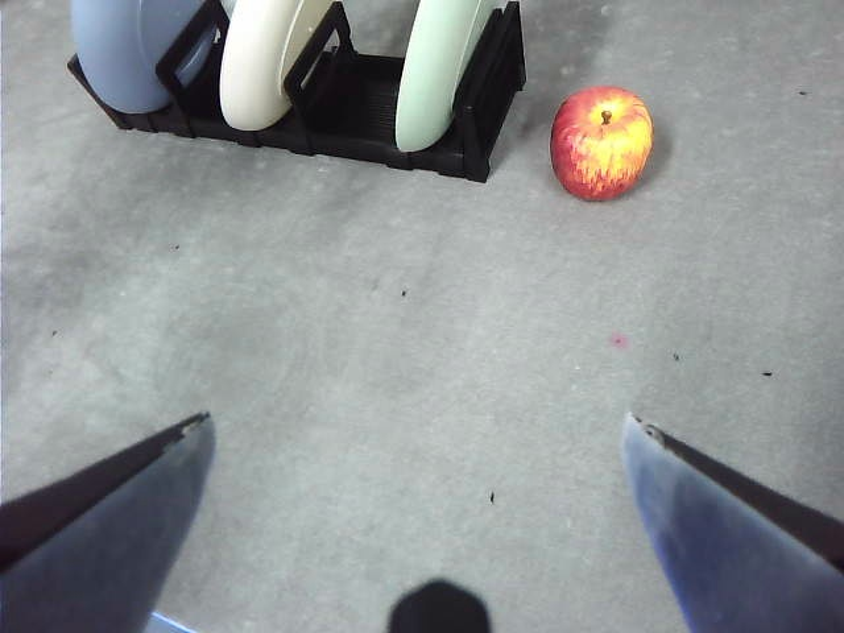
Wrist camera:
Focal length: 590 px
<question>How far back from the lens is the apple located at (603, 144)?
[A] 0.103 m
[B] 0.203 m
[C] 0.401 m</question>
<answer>C</answer>
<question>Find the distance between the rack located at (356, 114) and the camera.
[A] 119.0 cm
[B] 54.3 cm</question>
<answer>B</answer>
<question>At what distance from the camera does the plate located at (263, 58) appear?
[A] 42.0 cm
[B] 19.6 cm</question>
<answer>A</answer>
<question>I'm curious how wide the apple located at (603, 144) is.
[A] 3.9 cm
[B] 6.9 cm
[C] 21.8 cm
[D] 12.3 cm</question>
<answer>B</answer>
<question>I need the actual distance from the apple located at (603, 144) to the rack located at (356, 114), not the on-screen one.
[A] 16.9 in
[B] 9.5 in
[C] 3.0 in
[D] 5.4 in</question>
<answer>B</answer>
